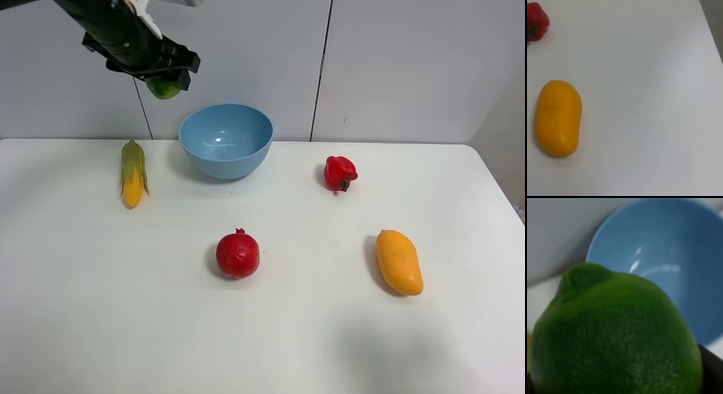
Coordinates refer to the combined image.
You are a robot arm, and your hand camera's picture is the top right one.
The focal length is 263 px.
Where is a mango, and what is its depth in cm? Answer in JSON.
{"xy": [557, 118], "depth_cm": 36.4}
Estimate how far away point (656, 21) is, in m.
0.583
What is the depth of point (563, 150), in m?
0.355
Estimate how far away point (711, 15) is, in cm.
73.0
